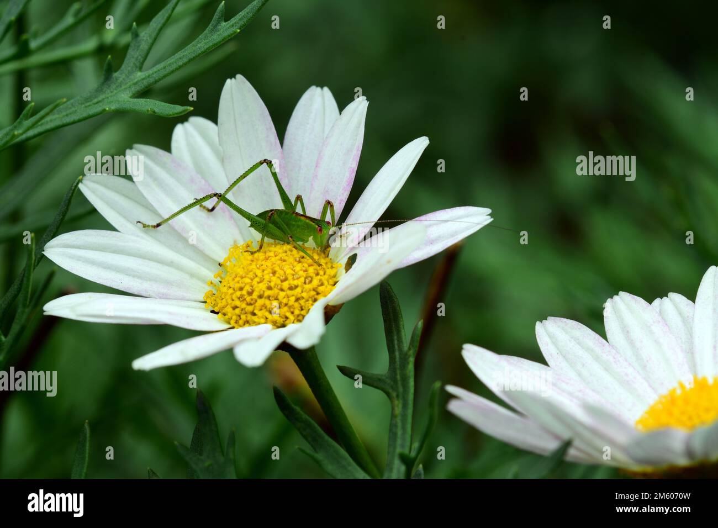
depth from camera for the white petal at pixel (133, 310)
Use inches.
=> ~4.3 in.
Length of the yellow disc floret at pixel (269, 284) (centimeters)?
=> ~1.5 cm.
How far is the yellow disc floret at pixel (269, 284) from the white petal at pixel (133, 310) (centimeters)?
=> ~1.9 cm.
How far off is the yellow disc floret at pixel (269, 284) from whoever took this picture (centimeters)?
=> ~12.3 cm.
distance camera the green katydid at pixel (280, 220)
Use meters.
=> ~0.129 m.
